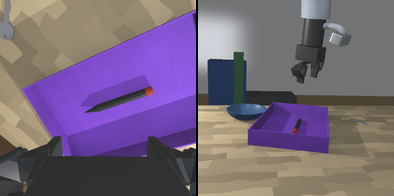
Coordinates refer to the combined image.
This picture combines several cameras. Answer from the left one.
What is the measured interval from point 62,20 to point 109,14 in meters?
0.07

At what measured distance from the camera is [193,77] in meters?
0.20

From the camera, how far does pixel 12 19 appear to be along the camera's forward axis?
0.21m

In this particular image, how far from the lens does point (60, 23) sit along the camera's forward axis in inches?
7.98

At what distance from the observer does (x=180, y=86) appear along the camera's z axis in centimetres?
21.0

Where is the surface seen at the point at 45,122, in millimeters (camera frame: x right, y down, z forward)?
(-82, 38, 229)

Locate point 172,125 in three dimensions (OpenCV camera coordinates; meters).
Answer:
(0.122, 0.045, 0.234)

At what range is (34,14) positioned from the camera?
203mm

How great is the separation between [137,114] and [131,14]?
0.482 feet

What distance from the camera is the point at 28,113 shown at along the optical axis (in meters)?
0.27

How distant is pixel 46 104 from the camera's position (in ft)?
0.81

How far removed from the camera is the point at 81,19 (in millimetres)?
197

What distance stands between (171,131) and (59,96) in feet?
0.64

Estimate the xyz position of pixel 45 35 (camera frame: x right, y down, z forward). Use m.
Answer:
(-0.076, -0.091, 0.211)

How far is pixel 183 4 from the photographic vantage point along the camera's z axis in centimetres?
17.6
